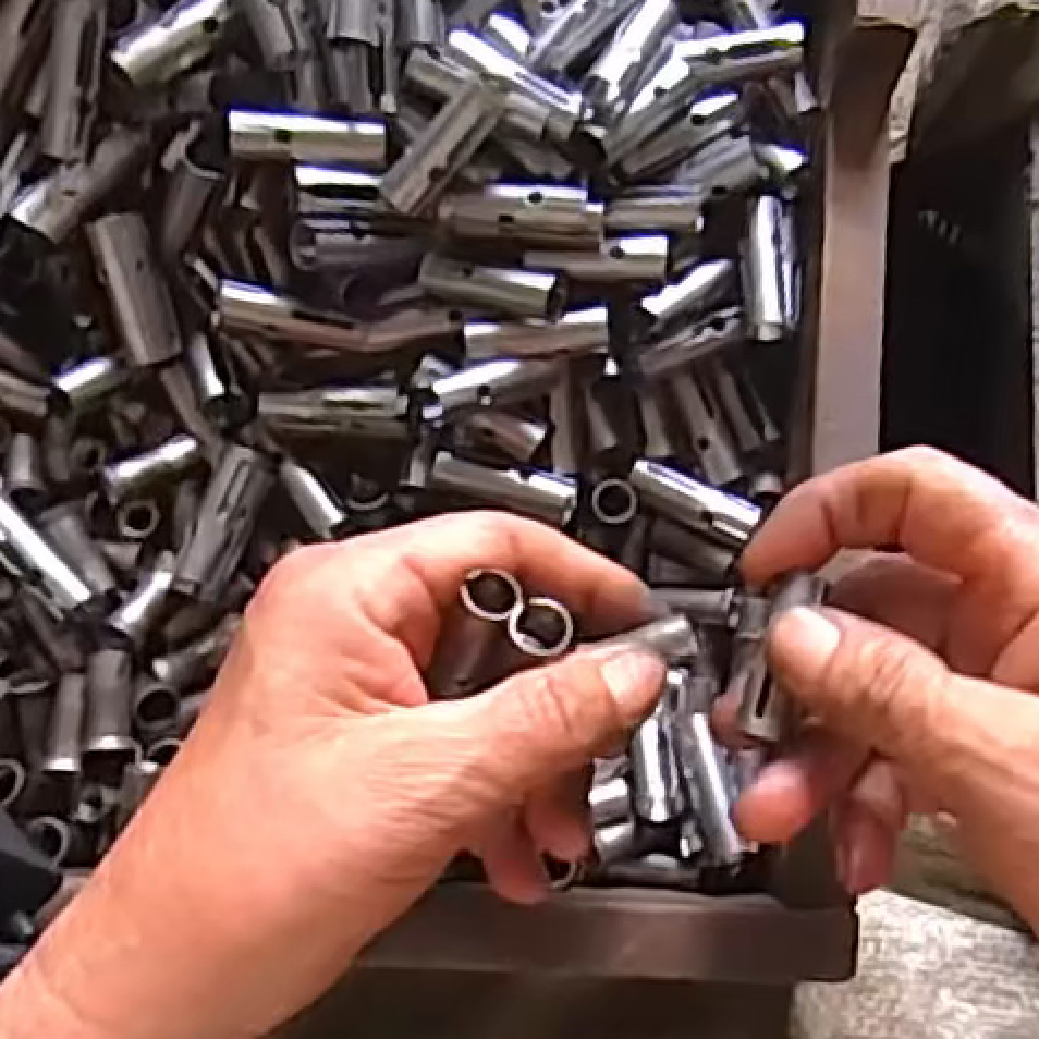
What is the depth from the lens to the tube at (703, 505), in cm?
36.2
